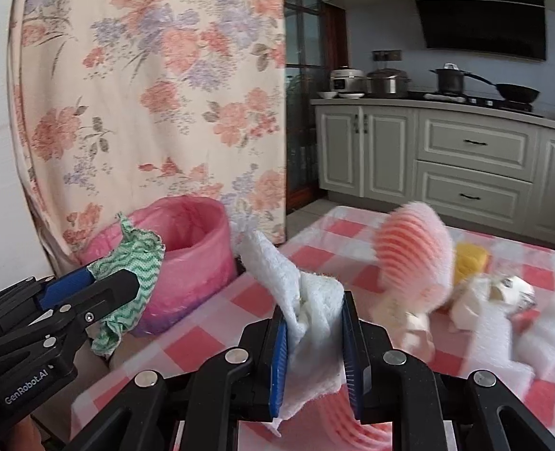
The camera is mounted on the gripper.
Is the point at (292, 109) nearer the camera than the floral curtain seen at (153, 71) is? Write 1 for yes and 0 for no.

0

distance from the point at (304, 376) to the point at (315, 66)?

~98.9 inches

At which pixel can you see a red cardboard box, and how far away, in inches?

No red cardboard box in view, so I can't say.

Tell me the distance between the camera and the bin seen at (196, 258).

~14.1 inches

